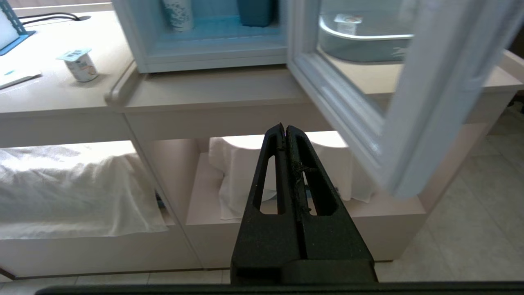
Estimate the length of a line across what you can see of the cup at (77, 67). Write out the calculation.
Physical size ≈ 7.5 cm
Edges: (72, 49), (82, 82)
Size in pixels = √((82 − 72)² + (82 − 49)²) = 34 px
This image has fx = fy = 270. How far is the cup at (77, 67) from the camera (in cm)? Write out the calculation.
Depth = focal length × physical size / size in pixels = 270 × 7.5 / 34 = 59.6 cm
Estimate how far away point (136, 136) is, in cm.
62.0
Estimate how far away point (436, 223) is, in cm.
128.9
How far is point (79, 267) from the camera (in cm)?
112.5
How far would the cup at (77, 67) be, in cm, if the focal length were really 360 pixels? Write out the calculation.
Depth = focal length × physical size / size in pixels = 360 × 7.5 / 34 = 79.4 cm
